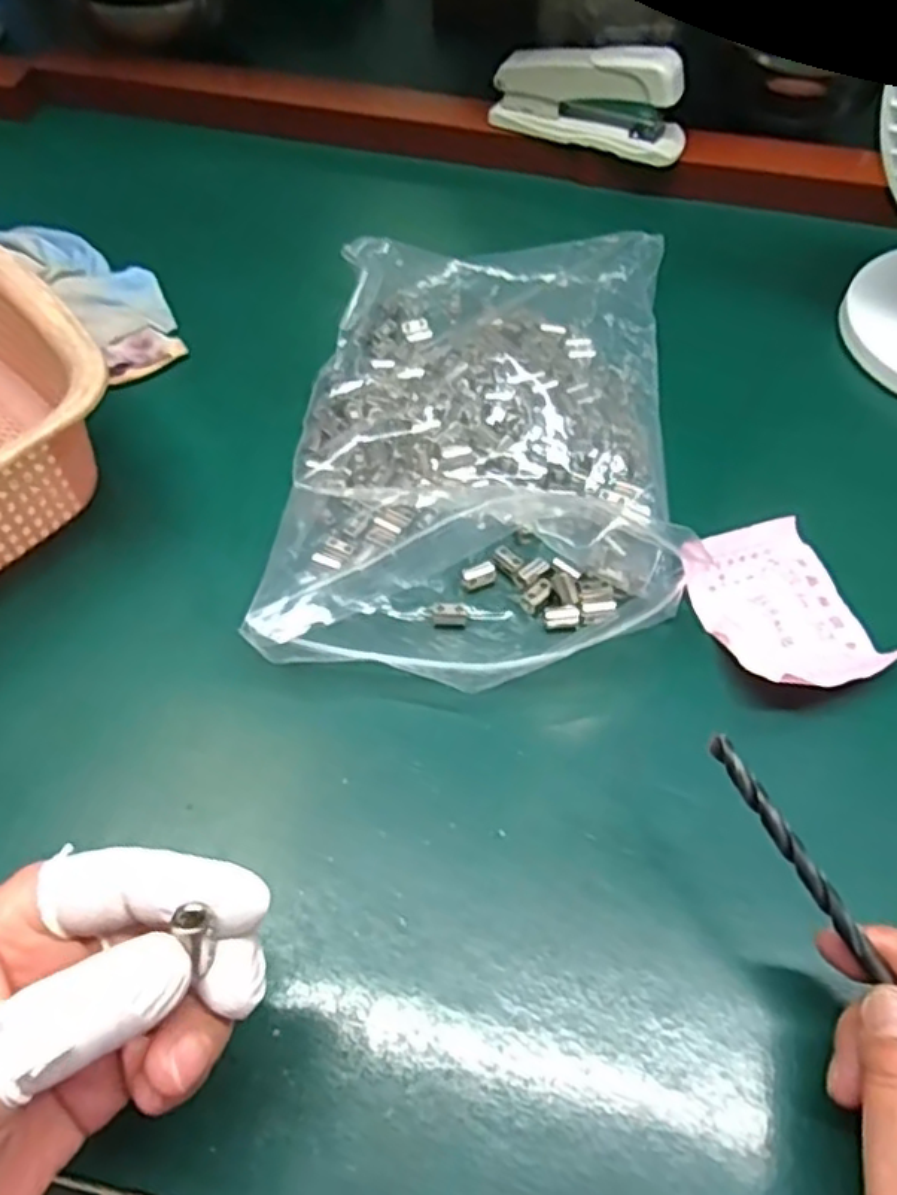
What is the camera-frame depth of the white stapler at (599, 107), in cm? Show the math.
Edges: (493, 105), (678, 105)
Actual size across the line of sight ≈ 11.4 cm
Size in the image = 678 - 493 = 185 px
Focal length ≈ 860 px
Distance = focal length × actual size / size in the image = 860 × 11.4 / 185 = 53.0 cm
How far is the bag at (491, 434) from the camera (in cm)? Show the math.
Edges: (464, 259), (464, 691)
Actual size across the line of sight ≈ 21.1 cm
Size in the image = 691 - 259 = 432 px
Distance = focal length × actual size / size in the image = 860 × 21.1 / 432 = 42.0 cm
